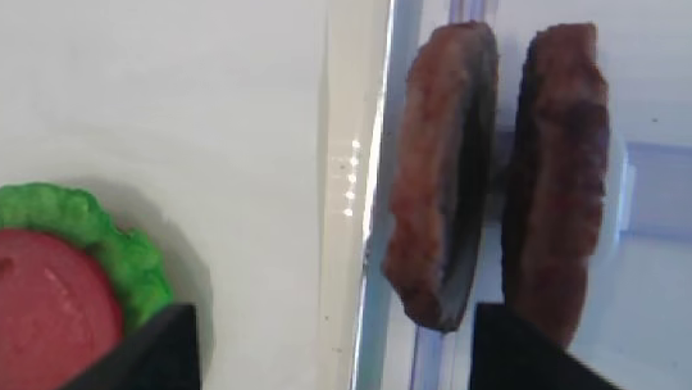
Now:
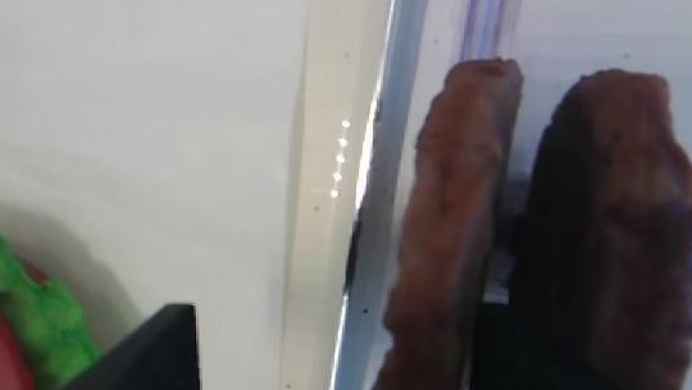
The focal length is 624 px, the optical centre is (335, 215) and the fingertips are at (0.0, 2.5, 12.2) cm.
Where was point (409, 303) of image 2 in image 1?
[405, 188]
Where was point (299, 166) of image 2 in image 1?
[324, 135]
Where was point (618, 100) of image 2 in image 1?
[554, 39]
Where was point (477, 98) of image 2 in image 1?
[449, 42]
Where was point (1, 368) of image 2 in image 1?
[97, 303]
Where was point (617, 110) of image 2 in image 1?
[552, 45]
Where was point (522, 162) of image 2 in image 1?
[508, 117]
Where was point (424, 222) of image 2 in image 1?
[413, 129]
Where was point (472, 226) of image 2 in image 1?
[446, 127]
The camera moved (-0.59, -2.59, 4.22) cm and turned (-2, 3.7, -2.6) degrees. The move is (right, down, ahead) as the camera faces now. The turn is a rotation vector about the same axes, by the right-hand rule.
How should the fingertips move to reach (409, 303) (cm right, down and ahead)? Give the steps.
Same point in image 1: (405, 188)
Lens distortion: small
With the camera's turn undone = (405, 188) rotated by (2, -3.7, 2.6) degrees = (366, 169)
Shift in y = 169 - 303 = -134 px
Pixels from centre = 169 - 215 = -46 px
Depth = (focal length * move down - pixels from centre * move ahead) / shift = (624 * (-2.59) - (-46) * 4.22) / (-134) = (-1616.16 - (-194.12)) / (-134) = -1422.04 / (-134) = 10.6 cm
Right of the camera = (x - centre x) * depth / focal length = (409 - 335) * 10.6 / 624 = 1.3 cm
Down from the camera = (y - centre y) * depth / focal length = (303 - 215) * 10.6 / 624 = 1.5 cm
Offset = (right, down, depth) - fingertips = (1.3, 1.5, 10.6) - (0.0, 2.5, 12.2) = (1.3, -1.0, -1.6) cm
Would closing now pinch that exact spot? maybe
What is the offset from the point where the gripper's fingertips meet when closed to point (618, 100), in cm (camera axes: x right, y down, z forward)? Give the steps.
Same point in image 1: (554, 39)
Lens distortion: small
With the camera's turn undone = (554, 39) rotated by (2, -3.7, 2.6) degrees = (520, 28)
Shift in x = 520 - 618 = -98 px
Pixels from centre = 520 - 335 = 185 px
Depth = (focal length * move right - pixels from centre * move ahead) / shift = (624 * (-0.59) - 185 * 4.22) / (-98) = (-368.16 - 780.7) / (-98) = -1148.86 / (-98) = 11.7 cm
Right of the camera = (x - centre x) * depth / focal length = (618 - 335) * 11.7 / 624 = 5.3 cm
Down from the camera = (y - centre y) * depth / focal length = (100 - 215) * 11.7 / 624 = -2.2 cm
Offset = (right, down, depth) - fingertips = (5.3, -2.2, 11.7) - (0.0, 2.5, 12.2) = (5.3, -4.7, -0.5) cm
Would closing now pinch that exact spot? no
